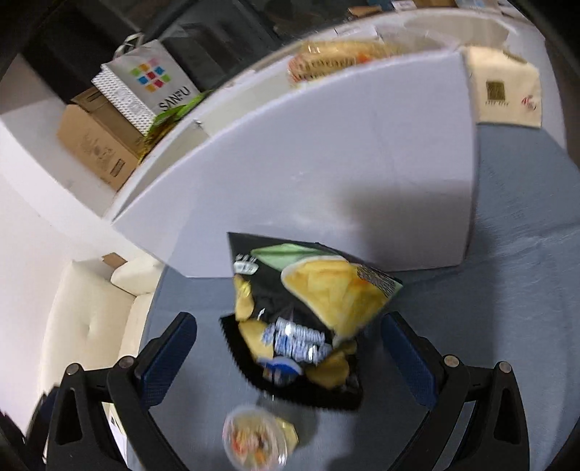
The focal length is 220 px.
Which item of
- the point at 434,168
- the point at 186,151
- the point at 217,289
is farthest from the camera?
the point at 186,151

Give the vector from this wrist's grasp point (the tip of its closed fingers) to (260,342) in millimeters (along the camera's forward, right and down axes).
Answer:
(-33, -13, 6)

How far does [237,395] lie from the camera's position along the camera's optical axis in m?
0.143

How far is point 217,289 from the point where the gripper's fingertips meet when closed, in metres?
0.115

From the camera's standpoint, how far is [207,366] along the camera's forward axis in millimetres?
173

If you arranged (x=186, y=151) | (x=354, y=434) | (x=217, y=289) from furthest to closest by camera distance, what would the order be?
(x=186, y=151) → (x=217, y=289) → (x=354, y=434)

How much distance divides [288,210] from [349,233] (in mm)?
32

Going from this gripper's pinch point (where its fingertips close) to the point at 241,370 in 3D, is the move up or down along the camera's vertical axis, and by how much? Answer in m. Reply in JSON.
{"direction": "down", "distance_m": 0.033}

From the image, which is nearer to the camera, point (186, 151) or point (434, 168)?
point (434, 168)

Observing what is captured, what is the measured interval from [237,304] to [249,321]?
0.041 feet

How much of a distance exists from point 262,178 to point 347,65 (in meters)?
0.106

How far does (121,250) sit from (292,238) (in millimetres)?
1050

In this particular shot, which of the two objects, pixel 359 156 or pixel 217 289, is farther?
pixel 217 289

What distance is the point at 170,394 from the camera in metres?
0.178

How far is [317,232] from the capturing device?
4.36 inches

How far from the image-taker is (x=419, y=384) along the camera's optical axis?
63mm

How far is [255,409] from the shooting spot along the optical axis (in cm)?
10.2

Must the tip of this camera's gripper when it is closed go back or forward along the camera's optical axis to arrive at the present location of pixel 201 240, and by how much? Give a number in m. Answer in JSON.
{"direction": "forward", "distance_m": 0.023}

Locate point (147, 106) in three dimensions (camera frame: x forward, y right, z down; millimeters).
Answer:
(514, -458, -474)

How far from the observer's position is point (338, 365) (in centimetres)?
10.0

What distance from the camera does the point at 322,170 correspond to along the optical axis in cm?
7.6

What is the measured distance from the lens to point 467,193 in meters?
0.063

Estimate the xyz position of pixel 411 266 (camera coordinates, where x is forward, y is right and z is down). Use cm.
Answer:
(11.9, 7.5, 1.0)

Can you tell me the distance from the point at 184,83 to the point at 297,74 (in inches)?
34.26

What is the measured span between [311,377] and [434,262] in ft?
0.310

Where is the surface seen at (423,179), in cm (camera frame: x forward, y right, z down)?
(6.6, 4.9, -2.5)
